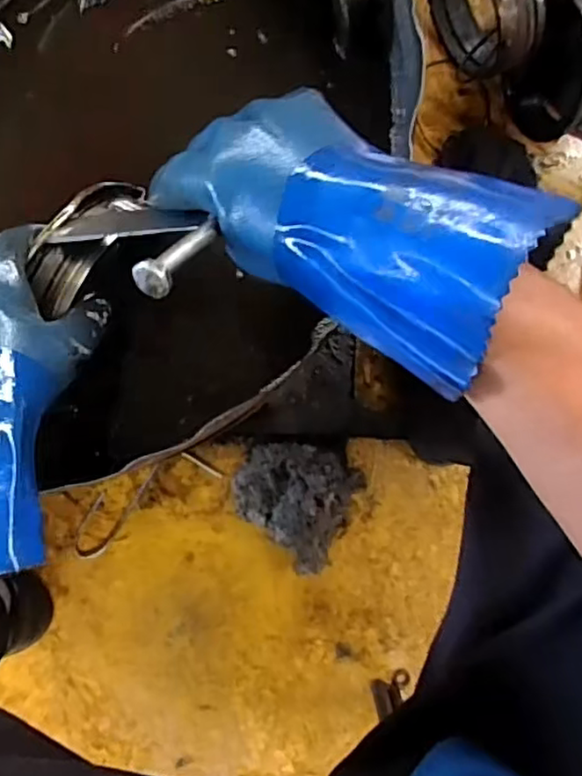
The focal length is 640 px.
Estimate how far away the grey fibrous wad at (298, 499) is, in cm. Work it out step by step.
Endpoints: (231, 485), (364, 485)
True size ≈ 16.8 cm
Size in the image = 364 - 231 = 133 px
Distance = focal length * true size / size in the image = 640 * 16.8 / 133 = 80.8 cm
